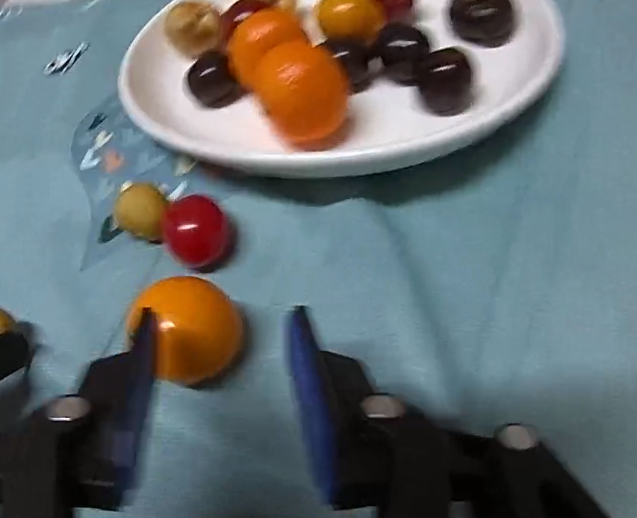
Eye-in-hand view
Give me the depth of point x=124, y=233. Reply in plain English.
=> Relative to the camera, point x=124, y=233 sits at a depth of 0.207 meters.
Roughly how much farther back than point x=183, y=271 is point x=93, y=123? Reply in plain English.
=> The front-to-back separation from point x=183, y=271 back to point x=93, y=123 is 0.065 meters.
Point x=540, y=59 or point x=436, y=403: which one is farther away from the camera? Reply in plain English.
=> Between point x=540, y=59 and point x=436, y=403, the greater distance from the camera belongs to point x=540, y=59.
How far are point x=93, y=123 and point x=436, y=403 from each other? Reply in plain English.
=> As the crow flies, point x=93, y=123 to point x=436, y=403 is 0.249 meters.
